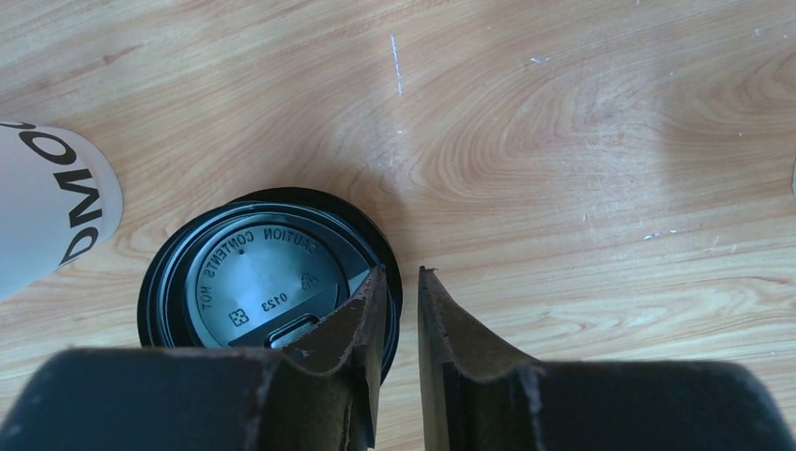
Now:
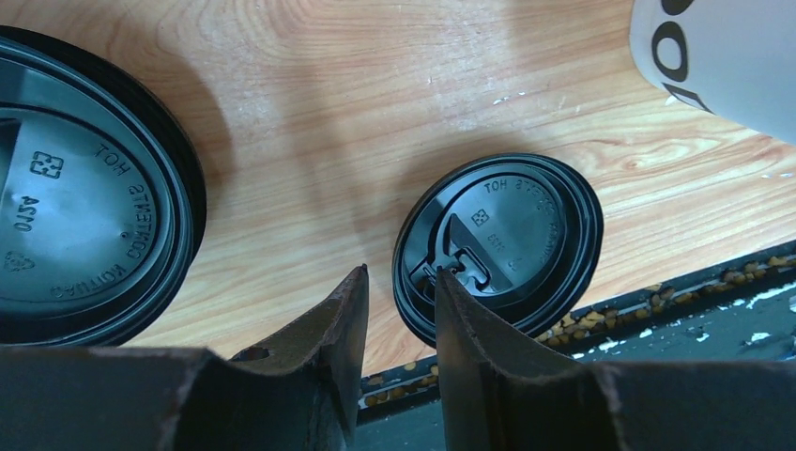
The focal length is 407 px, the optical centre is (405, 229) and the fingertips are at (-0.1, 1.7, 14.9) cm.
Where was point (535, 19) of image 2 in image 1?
[688, 171]
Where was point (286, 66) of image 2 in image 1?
[468, 203]
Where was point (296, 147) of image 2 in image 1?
[466, 263]
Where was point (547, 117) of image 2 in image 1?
[700, 253]
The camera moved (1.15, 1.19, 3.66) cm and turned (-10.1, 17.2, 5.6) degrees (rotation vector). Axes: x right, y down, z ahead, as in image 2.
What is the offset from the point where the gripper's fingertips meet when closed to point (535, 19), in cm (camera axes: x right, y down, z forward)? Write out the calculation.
In image 1: (688, 171)
Lens distortion: small
Corrected for the turn = (688, 171) rotated by (10.1, -17.2, -5.6) degrees = (533, 89)
Disparity in y = 89 - 19 = 70 px
Pixels from centre = 89 - 229 = -140 px
Depth = (focal length · move down - pixels from centre · move ahead) / disparity = (407 · 1.19 - (-140) · 3.66) / 70 = (484.33 - (-512.4)) / 70 = 996.73 / 70 = 14.2 cm
Right of the camera = (x - centre x) · depth / focal length = (535 - 405) · 14.2 / 407 = 4.5 cm
Down from the camera = (y - centre y) · depth / focal length = (19 - 229) · 14.2 / 407 = -7.3 cm
From the fingertips = (right, down, depth) - fingertips = (4.5, -7.3, 14.2) - (-0.1, 1.7, 14.9) = (4.6, -9.0, -0.7) cm
Is that point where the fingertips would close? no
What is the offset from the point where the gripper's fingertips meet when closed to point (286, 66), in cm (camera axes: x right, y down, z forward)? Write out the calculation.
In image 1: (468, 203)
Lens distortion: small
Corrected for the turn = (468, 203) rotated by (10.1, -17.2, -5.6) degrees = (338, 129)
Disparity in y = 129 - 66 = 63 px
Pixels from centre = 129 - 229 = -100 px
Depth = (focal length · move down - pixels from centre · move ahead) / disparity = (407 · 1.19 - (-100) · 3.66) / 63 = (484.33 - (-366)) / 63 = 850.33 / 63 = 13.5 cm
Right of the camera = (x - centre x) · depth / focal length = (286 - 405) · 13.5 / 407 = -3.9 cm
Down from the camera = (y - centre y) · depth / focal length = (66 - 229) · 13.5 / 407 = -5.4 cm
From the fingertips = (right, down, depth) - fingertips = (-3.9, -5.4, 13.5) - (-0.1, 1.7, 14.9) = (-3.8, -7.1, -1.4) cm
Is that point where the fingertips would close? no
